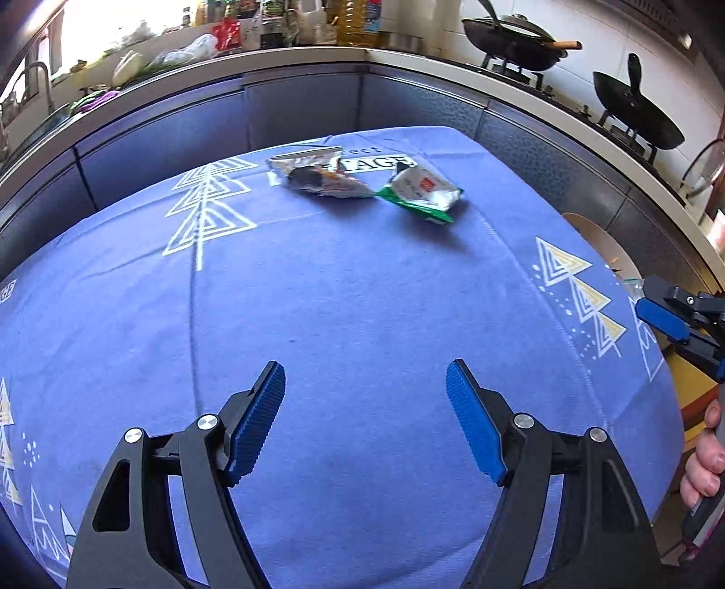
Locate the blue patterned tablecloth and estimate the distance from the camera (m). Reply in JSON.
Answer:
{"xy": [345, 317], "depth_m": 0.174}

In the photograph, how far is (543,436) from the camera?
63mm

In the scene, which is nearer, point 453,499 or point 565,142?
point 453,499

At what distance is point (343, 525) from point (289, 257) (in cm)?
17.7

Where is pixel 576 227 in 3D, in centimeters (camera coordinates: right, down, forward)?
(39.7, -13.1, 39.9)

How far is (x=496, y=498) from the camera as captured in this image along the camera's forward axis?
4.53 inches

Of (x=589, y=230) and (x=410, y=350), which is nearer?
(x=410, y=350)

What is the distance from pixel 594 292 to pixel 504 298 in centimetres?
13.0

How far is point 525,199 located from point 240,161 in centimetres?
35.2

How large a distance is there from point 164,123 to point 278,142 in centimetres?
31.2

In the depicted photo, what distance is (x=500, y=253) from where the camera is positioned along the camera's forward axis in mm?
225

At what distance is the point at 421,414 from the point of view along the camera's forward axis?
143 mm

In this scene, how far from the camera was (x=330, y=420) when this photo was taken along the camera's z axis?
5.36 inches

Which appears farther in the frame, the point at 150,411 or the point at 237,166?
the point at 237,166

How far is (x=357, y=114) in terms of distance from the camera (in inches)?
28.81

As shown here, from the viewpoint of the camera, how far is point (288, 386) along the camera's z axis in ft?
0.474

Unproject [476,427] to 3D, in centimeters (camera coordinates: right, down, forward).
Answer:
(3.8, 4.4, 8.2)

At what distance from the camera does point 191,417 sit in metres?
0.124
